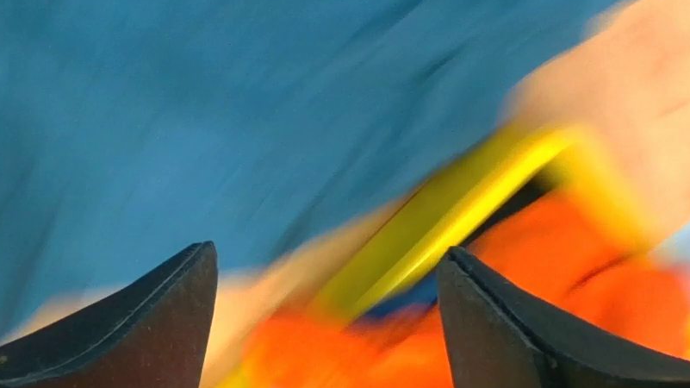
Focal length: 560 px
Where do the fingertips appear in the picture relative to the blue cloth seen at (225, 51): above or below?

Below.

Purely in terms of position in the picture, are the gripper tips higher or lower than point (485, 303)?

Higher.

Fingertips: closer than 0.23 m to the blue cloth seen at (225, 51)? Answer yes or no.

Yes.

